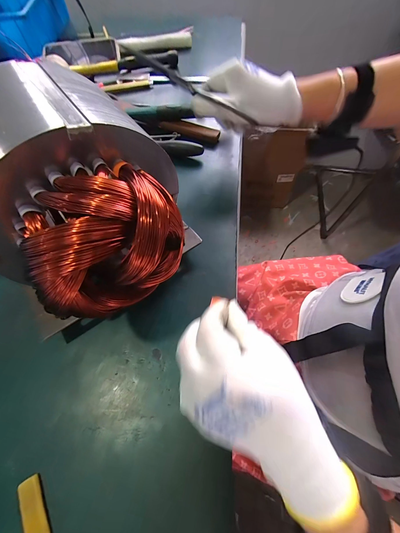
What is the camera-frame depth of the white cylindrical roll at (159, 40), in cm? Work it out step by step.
Edge pixels: (119, 47), (192, 37)
Real span parallel to the image plane ≈ 18.0 cm
Span in pixels = √((192 - 119)² + (47 - 37)²) = 74 px
Focal length ≈ 230 px
Distance = focal length × real span / span in pixels = 230 × 18.0 / 74 = 55.9 cm
